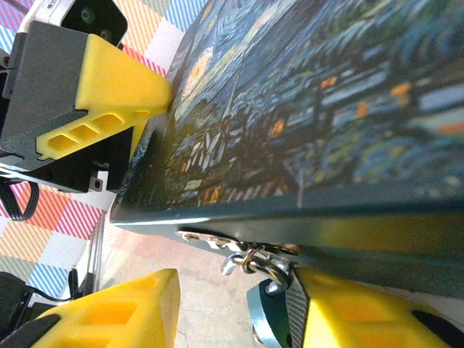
Input: Sideways move to line up with the Starry-Night tin at column 304, row 109, please. I need it in centimeters.
Output: right: 0.9 cm
Input: Estimate the camera's range to the Starry-Night tin at column 304, row 109. I need it in centimeters.
Output: 3.9 cm
Input: Check the wrist cam and decide if the hand goes up or down to aim at the Starry-Night tin at column 304, row 109.
Output: up
